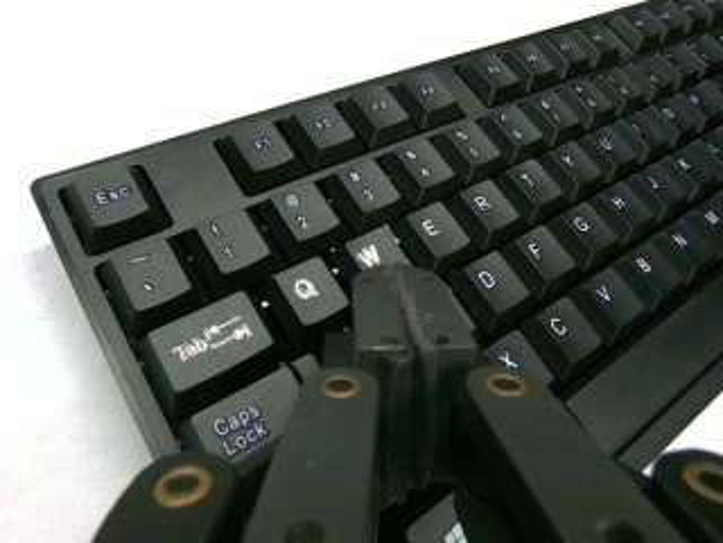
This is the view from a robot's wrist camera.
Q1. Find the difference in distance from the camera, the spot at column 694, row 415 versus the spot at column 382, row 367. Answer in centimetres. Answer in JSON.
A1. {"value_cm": 5.0}

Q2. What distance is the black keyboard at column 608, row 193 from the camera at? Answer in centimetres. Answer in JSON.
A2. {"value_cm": 14.8}

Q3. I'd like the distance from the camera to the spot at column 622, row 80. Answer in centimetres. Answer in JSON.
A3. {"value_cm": 17.8}

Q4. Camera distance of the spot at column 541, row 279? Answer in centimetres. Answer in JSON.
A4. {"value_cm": 12.7}

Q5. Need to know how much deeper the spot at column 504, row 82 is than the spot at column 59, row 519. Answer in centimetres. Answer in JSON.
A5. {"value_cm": 6.4}

